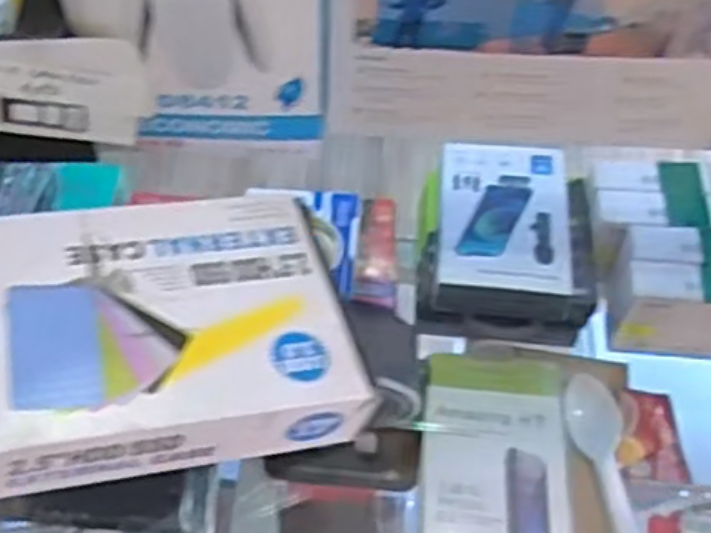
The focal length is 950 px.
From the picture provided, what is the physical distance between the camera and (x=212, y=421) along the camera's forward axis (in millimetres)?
344

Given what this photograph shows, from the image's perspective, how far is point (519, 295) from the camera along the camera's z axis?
627 millimetres

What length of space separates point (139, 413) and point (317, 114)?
0.18 m

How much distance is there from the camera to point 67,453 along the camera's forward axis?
0.32 m

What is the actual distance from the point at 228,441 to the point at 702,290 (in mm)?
389

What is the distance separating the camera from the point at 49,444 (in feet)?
1.04

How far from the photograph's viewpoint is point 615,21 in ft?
1.33

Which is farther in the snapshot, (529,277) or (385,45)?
(529,277)

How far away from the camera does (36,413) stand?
31.6 centimetres

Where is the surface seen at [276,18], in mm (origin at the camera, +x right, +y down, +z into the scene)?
(-33, -103, 389)

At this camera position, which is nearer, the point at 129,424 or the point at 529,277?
the point at 129,424

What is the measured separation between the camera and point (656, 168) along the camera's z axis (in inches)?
27.09

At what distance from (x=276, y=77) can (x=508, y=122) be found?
4.63 inches

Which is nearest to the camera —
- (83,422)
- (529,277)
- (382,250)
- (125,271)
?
(83,422)

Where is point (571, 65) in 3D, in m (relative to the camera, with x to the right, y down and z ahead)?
(0.092, -0.088, 0.430)

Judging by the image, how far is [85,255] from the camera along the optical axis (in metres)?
0.36

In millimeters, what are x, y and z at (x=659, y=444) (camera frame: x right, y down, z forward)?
(188, 111, 653)

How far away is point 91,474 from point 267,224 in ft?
0.41

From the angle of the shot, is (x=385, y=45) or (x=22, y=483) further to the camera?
(x=385, y=45)

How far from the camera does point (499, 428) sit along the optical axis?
0.66 metres

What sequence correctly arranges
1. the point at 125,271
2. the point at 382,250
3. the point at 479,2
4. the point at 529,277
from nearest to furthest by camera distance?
1. the point at 125,271
2. the point at 479,2
3. the point at 529,277
4. the point at 382,250

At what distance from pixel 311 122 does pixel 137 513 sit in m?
0.32

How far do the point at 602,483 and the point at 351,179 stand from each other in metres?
0.25
